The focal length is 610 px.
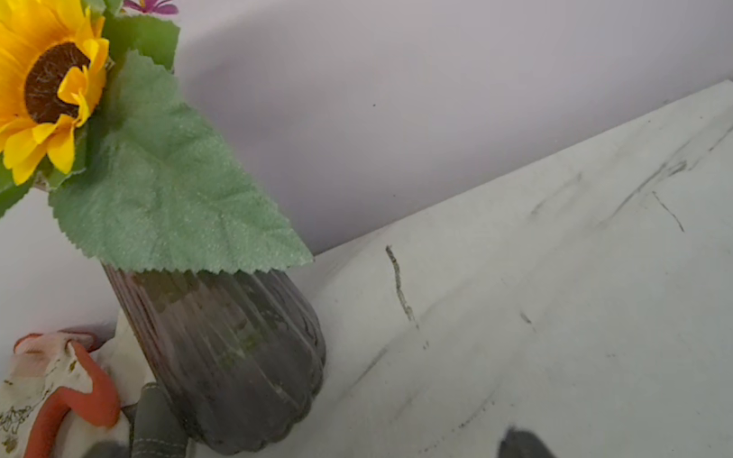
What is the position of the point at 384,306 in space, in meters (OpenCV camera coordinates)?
(0.009, 0.045, 0.426)

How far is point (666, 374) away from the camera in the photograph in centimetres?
33.3

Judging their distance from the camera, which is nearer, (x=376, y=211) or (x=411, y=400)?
(x=411, y=400)

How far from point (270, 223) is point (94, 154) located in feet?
0.254

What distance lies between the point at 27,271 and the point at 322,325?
0.815 feet

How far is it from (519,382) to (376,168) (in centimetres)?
18.9

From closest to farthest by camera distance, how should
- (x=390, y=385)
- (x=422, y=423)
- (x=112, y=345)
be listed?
(x=422, y=423)
(x=390, y=385)
(x=112, y=345)

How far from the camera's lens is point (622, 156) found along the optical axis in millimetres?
446

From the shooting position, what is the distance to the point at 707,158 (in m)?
0.420

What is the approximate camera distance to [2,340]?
1.677 ft

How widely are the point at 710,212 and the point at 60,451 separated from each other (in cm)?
43.7

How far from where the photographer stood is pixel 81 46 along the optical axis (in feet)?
0.701

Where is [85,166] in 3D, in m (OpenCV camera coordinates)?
(-0.111, -0.023, 0.229)

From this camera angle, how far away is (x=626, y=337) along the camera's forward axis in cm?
35.5

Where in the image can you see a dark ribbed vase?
[229,361]

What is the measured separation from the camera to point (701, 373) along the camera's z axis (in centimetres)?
32.8

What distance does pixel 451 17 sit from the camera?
1.394 feet

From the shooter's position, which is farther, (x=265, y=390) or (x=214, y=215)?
(x=265, y=390)

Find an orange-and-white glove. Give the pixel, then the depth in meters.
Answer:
[22, 438], 0.416 meters
